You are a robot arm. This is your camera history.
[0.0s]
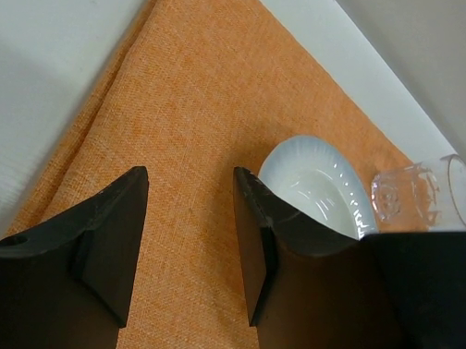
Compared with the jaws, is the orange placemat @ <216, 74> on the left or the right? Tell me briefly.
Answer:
right
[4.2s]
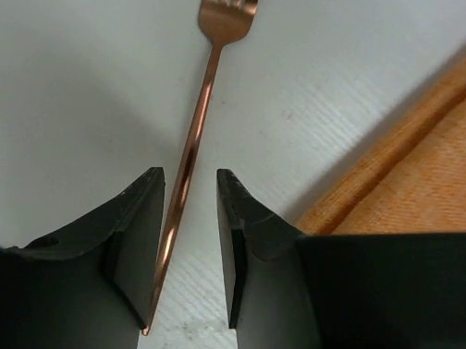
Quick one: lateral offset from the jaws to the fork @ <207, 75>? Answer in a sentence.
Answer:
I'd say 0.2 inches right.
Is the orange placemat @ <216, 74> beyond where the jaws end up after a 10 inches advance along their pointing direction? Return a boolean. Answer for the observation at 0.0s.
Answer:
False
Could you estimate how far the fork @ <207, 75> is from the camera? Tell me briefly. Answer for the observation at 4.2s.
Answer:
Estimated at 6.8 inches.
